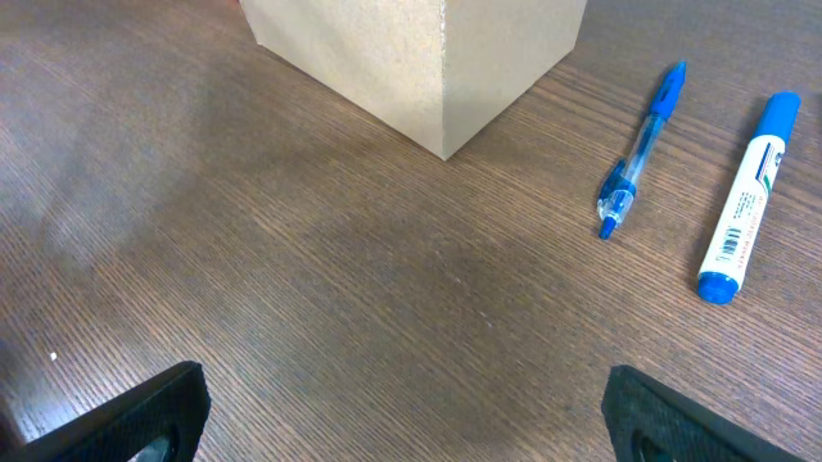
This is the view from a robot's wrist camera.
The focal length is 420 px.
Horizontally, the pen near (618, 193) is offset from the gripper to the right.
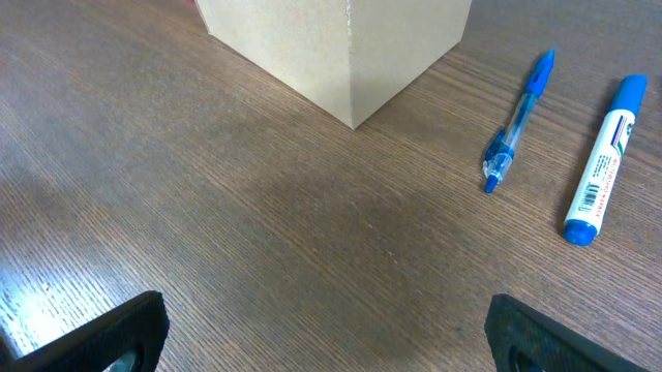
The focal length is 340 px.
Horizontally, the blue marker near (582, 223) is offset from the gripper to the right.
